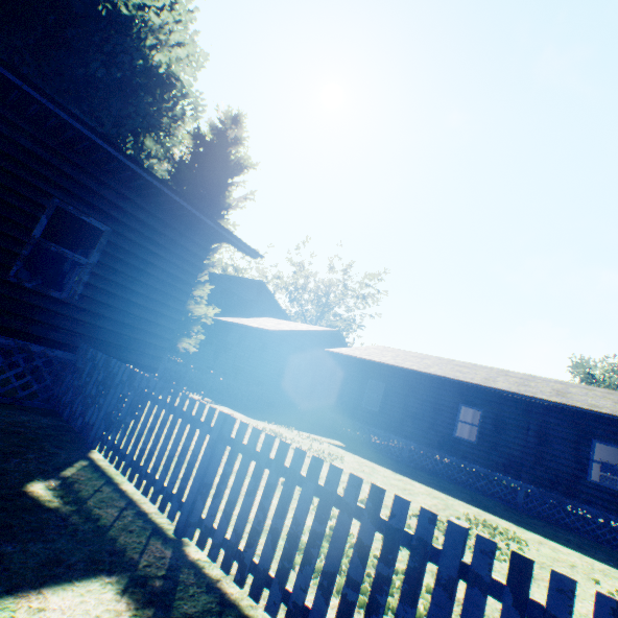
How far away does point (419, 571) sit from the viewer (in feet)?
7.00

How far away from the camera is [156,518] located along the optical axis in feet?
11.9

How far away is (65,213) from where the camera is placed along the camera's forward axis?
9273 mm

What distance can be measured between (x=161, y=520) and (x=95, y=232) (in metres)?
9.24

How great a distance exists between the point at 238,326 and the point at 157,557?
20618mm

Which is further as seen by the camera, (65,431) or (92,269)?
(92,269)

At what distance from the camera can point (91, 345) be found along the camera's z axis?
21.8ft

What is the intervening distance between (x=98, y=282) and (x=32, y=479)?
3999 millimetres

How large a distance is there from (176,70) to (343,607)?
76.2 ft

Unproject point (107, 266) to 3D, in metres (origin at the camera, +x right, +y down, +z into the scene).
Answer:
(-3.98, -0.82, 6.73)

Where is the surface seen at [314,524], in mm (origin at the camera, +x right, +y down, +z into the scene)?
(50, 1738, 2641)

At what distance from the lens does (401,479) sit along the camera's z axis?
11258 millimetres

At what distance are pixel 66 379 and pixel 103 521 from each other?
405cm

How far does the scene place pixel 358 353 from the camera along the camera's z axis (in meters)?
19.8

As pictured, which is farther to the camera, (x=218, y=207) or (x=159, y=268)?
(x=218, y=207)

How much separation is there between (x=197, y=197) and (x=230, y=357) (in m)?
10.3

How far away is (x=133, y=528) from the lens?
3.29 metres

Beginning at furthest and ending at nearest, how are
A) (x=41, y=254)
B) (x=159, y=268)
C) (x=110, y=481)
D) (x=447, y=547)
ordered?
(x=41, y=254) > (x=159, y=268) > (x=110, y=481) > (x=447, y=547)

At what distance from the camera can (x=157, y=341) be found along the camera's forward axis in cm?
765

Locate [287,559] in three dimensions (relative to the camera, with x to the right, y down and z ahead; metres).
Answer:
(-0.17, 2.03, 2.66)

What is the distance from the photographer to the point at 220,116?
19.8 metres

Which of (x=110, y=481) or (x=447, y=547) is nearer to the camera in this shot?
(x=447, y=547)

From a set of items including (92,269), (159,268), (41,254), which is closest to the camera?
(92,269)
